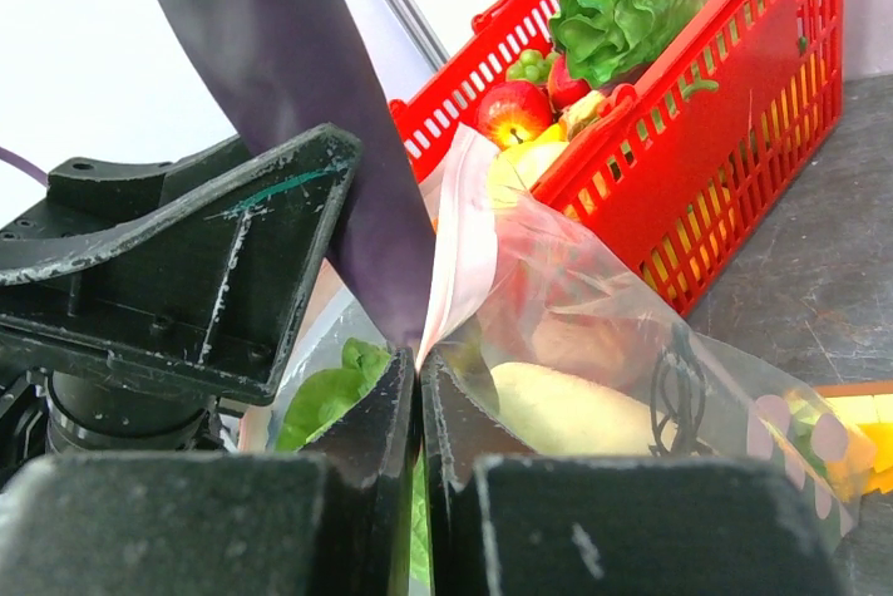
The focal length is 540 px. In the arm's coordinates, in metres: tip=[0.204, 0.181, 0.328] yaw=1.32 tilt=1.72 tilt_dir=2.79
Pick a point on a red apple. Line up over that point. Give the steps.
Red apple: pixel (517, 107)
Spot straight below the gripper: below the picture
Error right in the picture ≈ 0.023 m
Error up in the picture ≈ 0.414 m
Picture right, in the arm's axes = (cos(yaw), sin(yaw)) = (cos(1.32), sin(1.32)) = (0.248, 0.969)
Picture up, in the arm's axes = (-sin(yaw), cos(yaw)) = (-0.969, 0.248)
Move = error right × picture right + error up × picture up = 0.023 × (0.248, 0.969) + 0.414 × (-0.969, 0.248) = (-0.395, 0.125) m
New position = tip + move = (0.204, 0.181) + (-0.395, 0.125) = (-0.191, 0.306) m
Distance to move = √((-0.395)² + 0.125²) = 0.414 m
Lined up before moving (within 0.02 m)? 0.414 ≥ 0.02, so no
